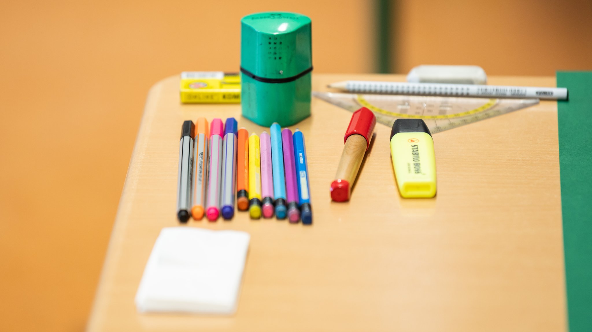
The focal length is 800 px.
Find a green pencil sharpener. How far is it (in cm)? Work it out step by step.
Pixel: (276, 67)
Opposite edges: (275, 11), (276, 121)
Size in the image = √((276 − 275)² + (121 − 11)²) = 110 px
Real size ≈ 7.3 cm
Distance = focal length × real size ÷ size in the image = 800 × 7.3 ÷ 110 = 53.1 cm
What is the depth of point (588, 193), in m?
0.474
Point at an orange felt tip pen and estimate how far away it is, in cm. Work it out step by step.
Pixel: (199, 168)
Opposite edges: (197, 219), (202, 117)
Size in the image = √((202 − 197)² + (219 − 117)²) = 102 px
Real size ≈ 6.1 cm
Distance = focal length × real size ÷ size in the image = 800 × 6.1 ÷ 102 = 47.8 cm
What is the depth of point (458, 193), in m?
0.473
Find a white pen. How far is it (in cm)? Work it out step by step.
Pixel: (451, 90)
Opposite edges: (329, 84), (565, 93)
Size in the image = √((565 − 329)² + (93 − 84)²) = 236 px
Real size ≈ 17.7 cm
Distance = focal length × real size ÷ size in the image = 800 × 17.7 ÷ 236 = 60.0 cm
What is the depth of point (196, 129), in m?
0.529
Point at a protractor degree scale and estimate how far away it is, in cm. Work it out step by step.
Pixel: (426, 107)
Opposite edges: (312, 93), (538, 102)
Size in the image = √((538 − 312)² + (102 − 93)²) = 226 px
Real size ≈ 16.4 cm
Distance = focal length × real size ÷ size in the image = 800 × 16.4 ÷ 226 = 58.1 cm
